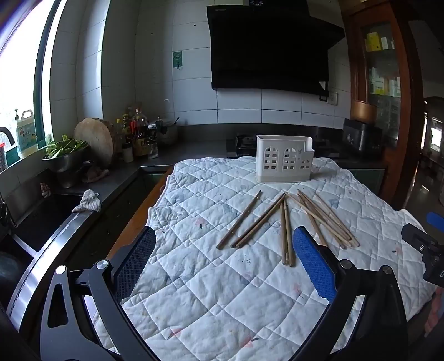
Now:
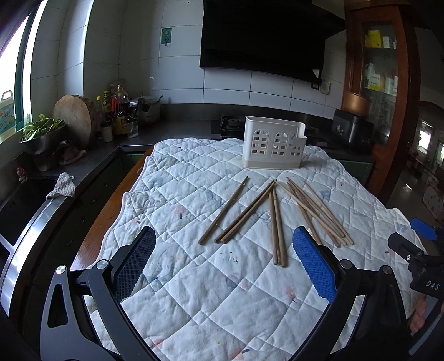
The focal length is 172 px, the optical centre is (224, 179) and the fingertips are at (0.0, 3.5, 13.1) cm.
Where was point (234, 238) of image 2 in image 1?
[248, 243]
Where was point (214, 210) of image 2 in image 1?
[230, 221]
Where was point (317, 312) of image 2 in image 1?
[322, 306]
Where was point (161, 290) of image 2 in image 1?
[183, 287]
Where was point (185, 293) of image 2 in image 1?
[204, 289]
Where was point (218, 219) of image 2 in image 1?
[233, 228]
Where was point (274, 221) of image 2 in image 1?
[284, 228]
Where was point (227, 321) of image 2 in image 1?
[240, 313]
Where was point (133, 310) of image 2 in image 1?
[157, 304]
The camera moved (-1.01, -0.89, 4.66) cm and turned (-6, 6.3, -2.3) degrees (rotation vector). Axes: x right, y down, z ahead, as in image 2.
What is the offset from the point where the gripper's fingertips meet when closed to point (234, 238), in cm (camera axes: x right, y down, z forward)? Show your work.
Same point in image 1: (248, 243)
Lens distortion: too large to triangulate
Depth ≈ 27.7 cm
Right of the camera ≈ 1.7 cm
Down from the camera ≈ 9.9 cm
From the fingertips = (right, down, depth) − fingertips = (1.7, 9.9, 27.7) − (0.0, 3.5, 13.1) = (1.7, 6.4, 14.6) cm
Would the fingertips close on that exact spot? no
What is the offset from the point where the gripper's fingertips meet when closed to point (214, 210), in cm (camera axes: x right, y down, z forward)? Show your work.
Same point in image 1: (230, 221)
Lens distortion: small
Corrected for the turn = (230, 221) rotated by (6, -6.3, 2.3) degrees = (210, 202)
Shift in y = 202 − 210 = -8 px, too small to triangulate
Depth ≈ 33.7 cm
Right of the camera = (x − centre x) × depth ÷ focal length = (214 − 224) × 33.7 ÷ 172 = -2.0 cm
Down from the camera = (y − centre y) × depth ÷ focal length = (210 − 179) × 33.7 ÷ 172 = 6.1 cm
From the fingertips = (right, down, depth) − fingertips = (-2.0, 6.1, 33.7) − (0.0, 3.5, 13.1) = (-2.0, 2.6, 20.6) cm
Would the fingertips close on that exact spot? no
